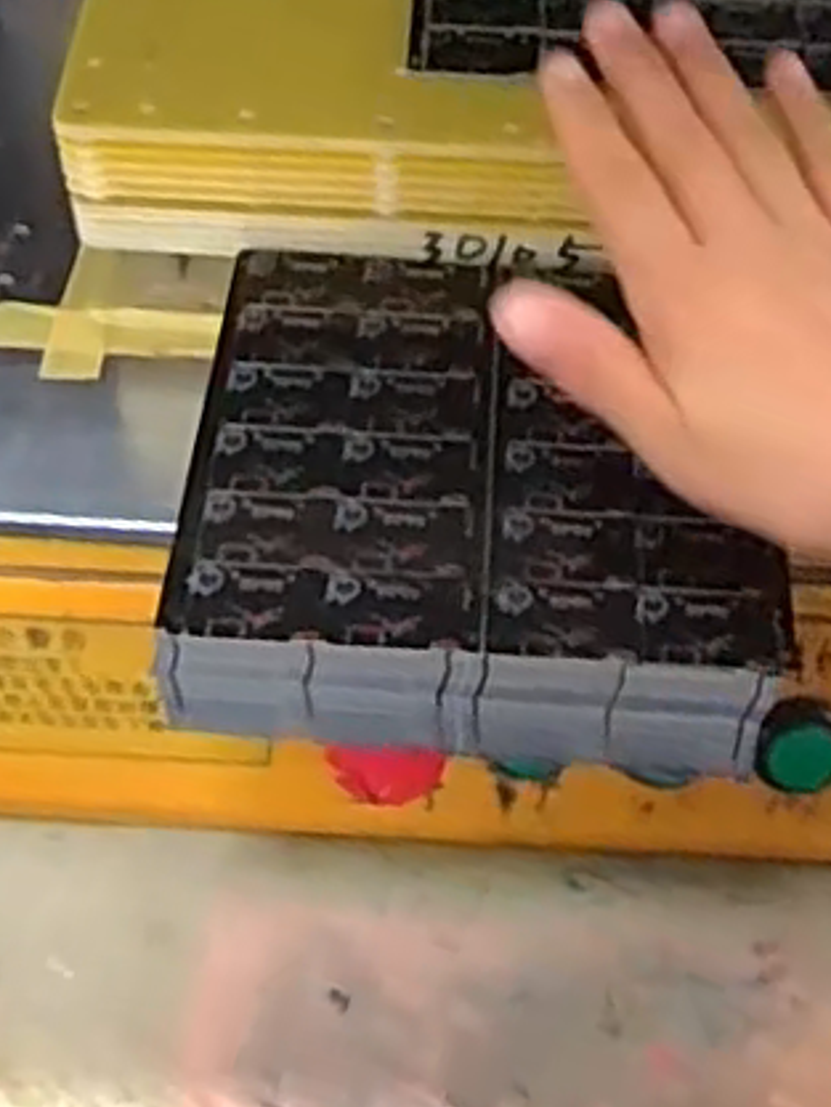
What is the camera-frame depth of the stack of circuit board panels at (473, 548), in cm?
45.3
